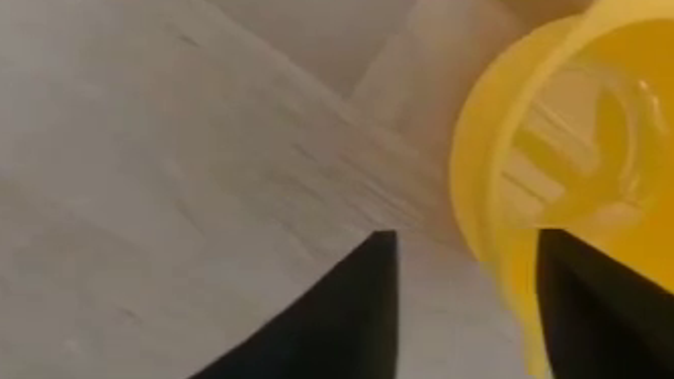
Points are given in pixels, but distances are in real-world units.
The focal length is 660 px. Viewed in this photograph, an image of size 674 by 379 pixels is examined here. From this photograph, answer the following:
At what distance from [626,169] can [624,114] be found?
1.1 cm

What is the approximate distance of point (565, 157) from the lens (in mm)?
124

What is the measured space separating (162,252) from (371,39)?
53 millimetres

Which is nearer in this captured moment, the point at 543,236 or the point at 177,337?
the point at 543,236

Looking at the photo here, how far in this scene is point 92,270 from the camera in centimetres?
11.9

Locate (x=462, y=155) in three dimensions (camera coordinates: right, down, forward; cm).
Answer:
(2.4, -0.7, 12.4)

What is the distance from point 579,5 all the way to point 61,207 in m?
0.102

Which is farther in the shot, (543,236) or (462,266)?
(462,266)

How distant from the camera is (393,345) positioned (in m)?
0.094

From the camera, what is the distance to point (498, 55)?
0.405ft

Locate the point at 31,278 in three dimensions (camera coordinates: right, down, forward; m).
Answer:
(-0.051, 0.015, 0.118)

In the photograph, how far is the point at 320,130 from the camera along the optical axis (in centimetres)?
12.0

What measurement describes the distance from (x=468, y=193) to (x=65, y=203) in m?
0.071

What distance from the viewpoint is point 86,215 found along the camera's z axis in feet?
0.381

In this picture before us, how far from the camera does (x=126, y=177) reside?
0.380ft

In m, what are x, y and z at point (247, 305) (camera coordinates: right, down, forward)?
(-0.016, 0.022, 0.128)

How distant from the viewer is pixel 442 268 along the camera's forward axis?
0.443ft

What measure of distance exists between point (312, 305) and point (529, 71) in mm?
54

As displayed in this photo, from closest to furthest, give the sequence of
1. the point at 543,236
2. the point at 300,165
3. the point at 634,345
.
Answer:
the point at 634,345
the point at 543,236
the point at 300,165

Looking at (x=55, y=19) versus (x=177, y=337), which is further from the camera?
(x=177, y=337)

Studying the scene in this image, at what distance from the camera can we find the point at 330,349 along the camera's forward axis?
0.068 metres

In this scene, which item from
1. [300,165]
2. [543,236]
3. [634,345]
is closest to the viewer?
[634,345]

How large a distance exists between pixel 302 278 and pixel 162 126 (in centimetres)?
3.9
